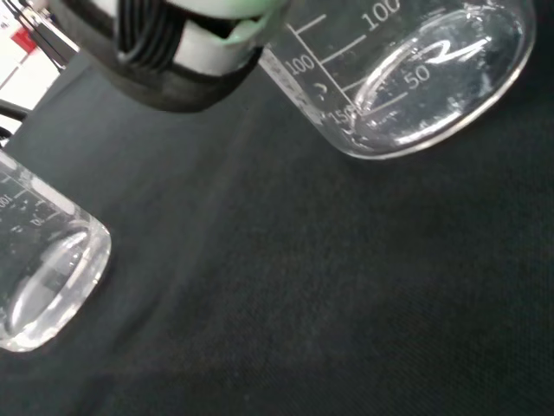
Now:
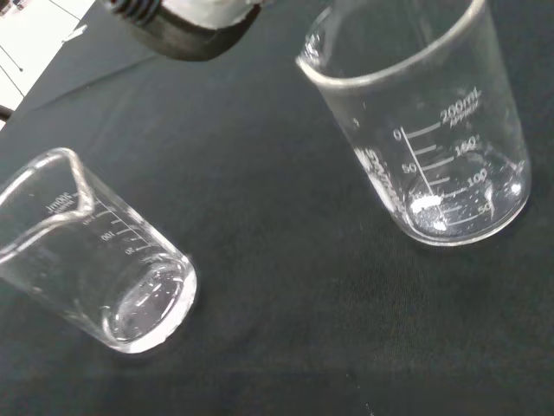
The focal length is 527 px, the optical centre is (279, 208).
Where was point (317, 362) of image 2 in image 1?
[207, 355]
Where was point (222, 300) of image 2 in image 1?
[128, 274]
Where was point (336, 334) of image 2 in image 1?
[241, 308]
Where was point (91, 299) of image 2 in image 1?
out of view
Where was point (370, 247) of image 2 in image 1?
[312, 174]
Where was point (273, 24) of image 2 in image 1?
out of view
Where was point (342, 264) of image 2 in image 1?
[272, 205]
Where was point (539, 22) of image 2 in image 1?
out of view
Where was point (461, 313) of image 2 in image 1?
[430, 254]
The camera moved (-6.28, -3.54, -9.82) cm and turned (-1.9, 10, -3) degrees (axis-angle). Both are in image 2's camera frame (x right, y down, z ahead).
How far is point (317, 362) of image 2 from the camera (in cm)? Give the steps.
Same point in image 1: (207, 355)
Lens distortion: small
With the camera's turn undone = (207, 355) rotated by (1.9, -10, 3) degrees = (104, 335)
Parallax in x = 104 - 317 = -213 px
Pixels from centre = 104 - 279 = -175 px
Depth = (focal length · move right - pixels from centre · move ahead) / parallax = (527 · (-6.28) - (-175) · (-9.82)) / (-213) = (-3309.56 - 1718.5) / (-213) = -5028.06 / (-213) = 23.6 cm
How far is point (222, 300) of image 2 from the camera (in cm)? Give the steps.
Same point in image 1: (128, 274)
Lens distortion: small
With the camera's turn undone = (128, 274) rotated by (1.9, -10, 3) degrees = (20, 249)
Parallax in x = 20 - 222 = -202 px
Pixels from centre = 20 - 279 = -259 px
Depth = (focal length · move right - pixels from centre · move ahead) / parallax = (527 · (-6.28) - (-259) · (-9.82)) / (-202) = (-3309.56 - 2543.38) / (-202) = -5852.94 / (-202) = 29.0 cm
